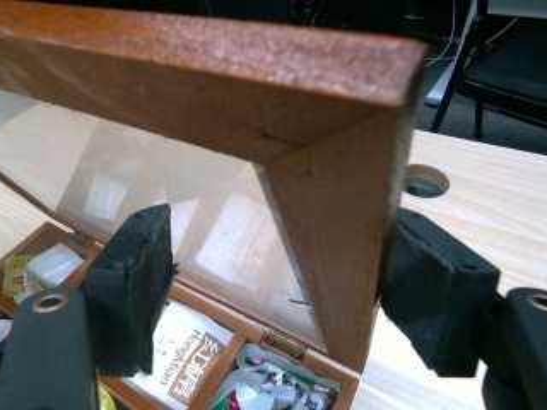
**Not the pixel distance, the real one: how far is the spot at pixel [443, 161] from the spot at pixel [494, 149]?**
5.7 centimetres

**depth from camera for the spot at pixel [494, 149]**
40.4 centimetres

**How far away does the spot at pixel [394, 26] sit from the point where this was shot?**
157.2 centimetres

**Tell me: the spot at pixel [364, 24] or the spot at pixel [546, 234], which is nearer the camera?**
The spot at pixel [546, 234]

